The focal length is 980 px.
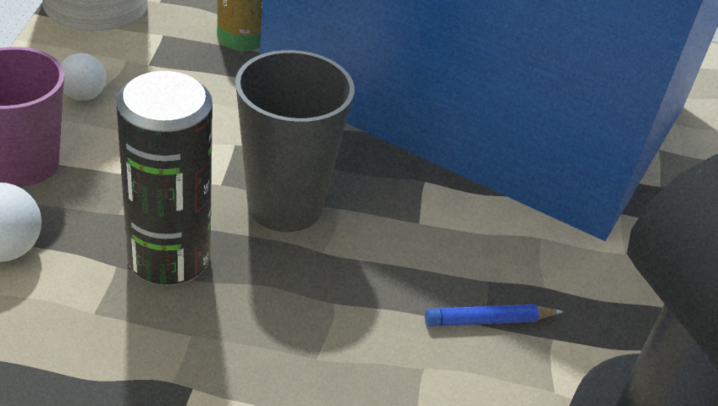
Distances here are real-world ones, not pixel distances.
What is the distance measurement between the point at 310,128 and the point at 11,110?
0.191 metres

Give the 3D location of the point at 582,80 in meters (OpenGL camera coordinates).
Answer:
(0.145, 0.079, -0.632)

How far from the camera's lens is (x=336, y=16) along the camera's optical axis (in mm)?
707

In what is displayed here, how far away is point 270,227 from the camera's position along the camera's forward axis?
0.666 m

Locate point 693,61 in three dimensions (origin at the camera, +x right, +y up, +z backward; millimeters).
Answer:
(242, 103, -706)

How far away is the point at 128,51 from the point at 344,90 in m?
0.252

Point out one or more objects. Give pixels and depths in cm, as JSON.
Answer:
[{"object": "marker", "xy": [487, 315], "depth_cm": 61.9}, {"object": "can", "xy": [166, 175], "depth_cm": 55.2}, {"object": "ball", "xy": [83, 77], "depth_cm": 72.2}, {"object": "cup", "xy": [290, 145], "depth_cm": 60.3}]

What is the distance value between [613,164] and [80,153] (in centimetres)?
37.5

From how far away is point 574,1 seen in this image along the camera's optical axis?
0.604 meters

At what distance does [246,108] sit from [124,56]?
23.9 centimetres

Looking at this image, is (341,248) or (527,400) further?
(341,248)

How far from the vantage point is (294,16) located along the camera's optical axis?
728 millimetres

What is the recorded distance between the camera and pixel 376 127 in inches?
29.46

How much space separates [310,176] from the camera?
62.9 cm

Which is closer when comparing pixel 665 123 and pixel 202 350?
pixel 202 350

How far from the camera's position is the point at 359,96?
74.0cm

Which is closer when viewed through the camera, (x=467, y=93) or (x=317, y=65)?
(x=317, y=65)

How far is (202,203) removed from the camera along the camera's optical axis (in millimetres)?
584
